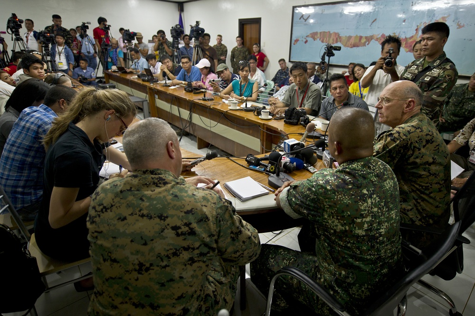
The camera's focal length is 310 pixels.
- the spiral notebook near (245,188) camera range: 122.2 centimetres
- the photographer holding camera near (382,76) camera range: 244.6 centimetres
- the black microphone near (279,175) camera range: 130.0 centimetres
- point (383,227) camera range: 88.3 centimetres
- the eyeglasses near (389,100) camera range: 129.2 centimetres
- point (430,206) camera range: 117.8 centimetres
